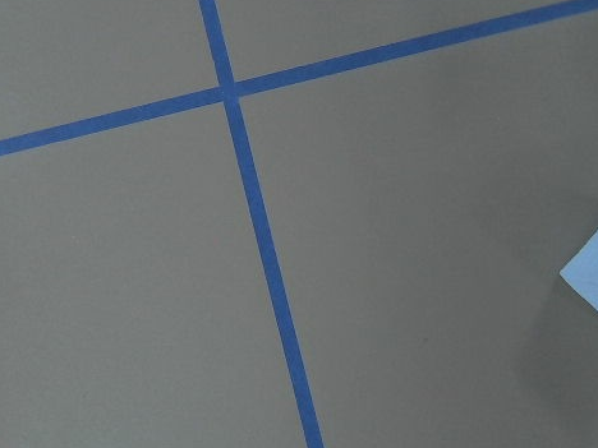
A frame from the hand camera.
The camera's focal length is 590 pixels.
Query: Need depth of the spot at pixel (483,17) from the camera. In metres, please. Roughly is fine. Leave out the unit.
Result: 0.39
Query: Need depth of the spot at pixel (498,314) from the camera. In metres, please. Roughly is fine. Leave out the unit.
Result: 0.39
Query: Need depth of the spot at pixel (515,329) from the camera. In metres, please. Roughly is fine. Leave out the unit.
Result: 0.39
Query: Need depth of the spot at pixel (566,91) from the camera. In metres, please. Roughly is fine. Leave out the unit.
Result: 0.39
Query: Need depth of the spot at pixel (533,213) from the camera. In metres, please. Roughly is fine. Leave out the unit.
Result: 0.39
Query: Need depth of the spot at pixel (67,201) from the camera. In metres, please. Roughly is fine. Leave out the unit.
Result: 0.38
